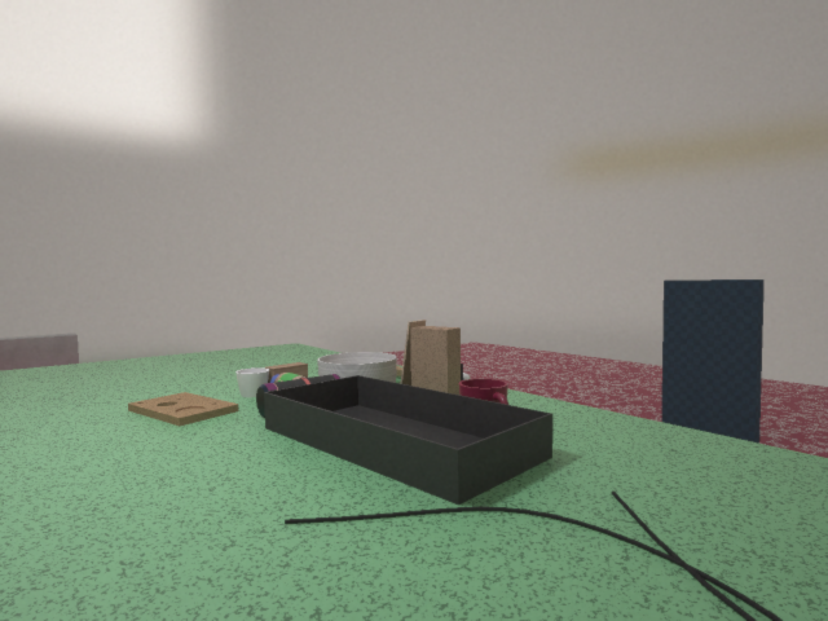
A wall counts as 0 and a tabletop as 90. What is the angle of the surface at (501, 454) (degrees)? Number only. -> 0
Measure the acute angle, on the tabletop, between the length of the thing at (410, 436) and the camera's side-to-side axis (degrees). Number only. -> 45
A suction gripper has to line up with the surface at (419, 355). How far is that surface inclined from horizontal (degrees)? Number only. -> 90
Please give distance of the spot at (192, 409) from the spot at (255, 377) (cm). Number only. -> 13.5
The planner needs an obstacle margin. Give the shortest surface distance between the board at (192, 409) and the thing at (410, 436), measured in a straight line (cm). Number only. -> 11.6
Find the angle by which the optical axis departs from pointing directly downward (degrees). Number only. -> 87
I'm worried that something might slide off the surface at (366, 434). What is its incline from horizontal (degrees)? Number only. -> 90
